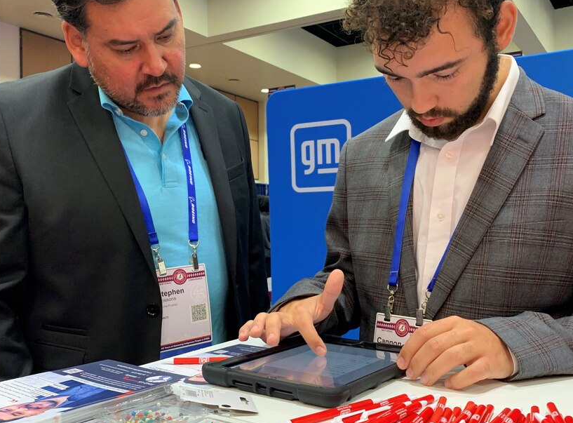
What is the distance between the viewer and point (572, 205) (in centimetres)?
109

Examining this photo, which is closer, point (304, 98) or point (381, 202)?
point (381, 202)

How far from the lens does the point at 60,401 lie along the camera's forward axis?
808 millimetres

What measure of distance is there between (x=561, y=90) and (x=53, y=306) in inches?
64.1

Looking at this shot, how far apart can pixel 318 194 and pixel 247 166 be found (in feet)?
1.43

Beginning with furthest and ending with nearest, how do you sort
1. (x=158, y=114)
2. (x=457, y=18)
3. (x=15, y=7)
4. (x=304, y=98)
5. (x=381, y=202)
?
(x=15, y=7), (x=304, y=98), (x=158, y=114), (x=381, y=202), (x=457, y=18)

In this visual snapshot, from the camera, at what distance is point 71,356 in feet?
4.79

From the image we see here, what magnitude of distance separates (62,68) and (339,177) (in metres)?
0.89

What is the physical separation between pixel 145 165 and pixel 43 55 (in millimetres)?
7298

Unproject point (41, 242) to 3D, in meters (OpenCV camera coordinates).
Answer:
(-0.62, 0.08, 1.47)

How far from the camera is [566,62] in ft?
5.84

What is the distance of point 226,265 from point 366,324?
19.8 inches

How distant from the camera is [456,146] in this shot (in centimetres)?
122

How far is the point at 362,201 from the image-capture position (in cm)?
137

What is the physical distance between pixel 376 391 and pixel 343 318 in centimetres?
44

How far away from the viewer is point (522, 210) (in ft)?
3.69

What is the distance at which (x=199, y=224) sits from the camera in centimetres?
164

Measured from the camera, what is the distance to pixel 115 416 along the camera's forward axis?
0.79m

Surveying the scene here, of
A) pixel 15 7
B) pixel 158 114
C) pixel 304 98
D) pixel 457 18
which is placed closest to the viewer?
pixel 457 18

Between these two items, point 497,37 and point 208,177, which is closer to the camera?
point 497,37

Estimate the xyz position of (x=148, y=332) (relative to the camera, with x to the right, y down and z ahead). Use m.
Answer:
(-0.35, 0.31, 1.47)

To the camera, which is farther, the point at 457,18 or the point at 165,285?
the point at 165,285

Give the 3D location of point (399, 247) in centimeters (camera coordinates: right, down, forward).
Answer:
(24, 8, 123)
